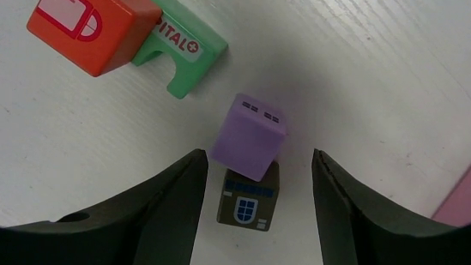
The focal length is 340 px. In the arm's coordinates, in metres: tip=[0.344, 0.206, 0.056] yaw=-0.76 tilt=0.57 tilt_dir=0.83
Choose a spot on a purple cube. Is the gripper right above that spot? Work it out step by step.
Purple cube: pixel (252, 133)
Going straight down, the gripper lands at: (260, 144)
Offset right in the image ≈ -0.003 m
Offset up in the image ≈ 0.006 m
Image right, in the arm's axes = (cos(yaw), sin(yaw)) = (cos(-0.76), sin(-0.76)) = (0.725, -0.689)
Image up, in the arm's axes = (-sin(yaw), cos(yaw)) = (0.689, 0.725)
Move = offset right · image right + offset up · image up = -0.003 · (0.725, -0.689) + 0.006 · (0.689, 0.725) = (0.002, 0.006) m
Target = tip + move = (0.344, 0.206) + (0.002, 0.006) = (0.346, 0.212) m
Length of the move = √(0.002² + 0.006²) = 0.006 m
Lined up (within 0.02 m)? 0.006 < 0.02, so yes
